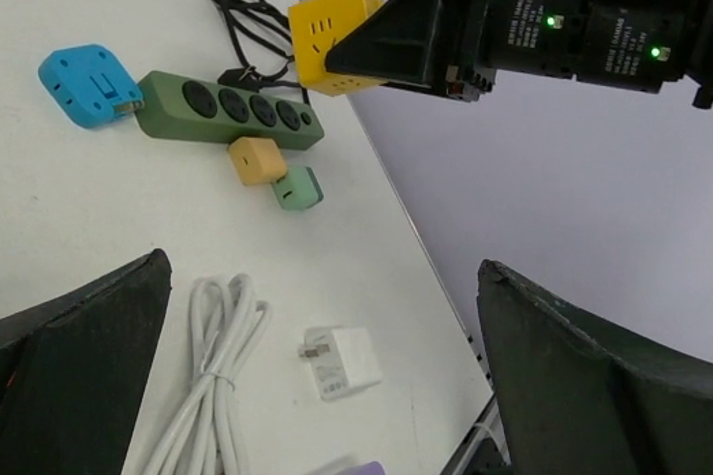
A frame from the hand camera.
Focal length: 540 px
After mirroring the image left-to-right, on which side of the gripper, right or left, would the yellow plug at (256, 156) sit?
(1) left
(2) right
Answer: (2)
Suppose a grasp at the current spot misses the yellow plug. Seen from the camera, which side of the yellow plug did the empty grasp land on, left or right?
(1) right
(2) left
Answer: (1)
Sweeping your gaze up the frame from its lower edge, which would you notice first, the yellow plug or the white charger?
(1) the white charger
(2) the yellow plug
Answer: (1)
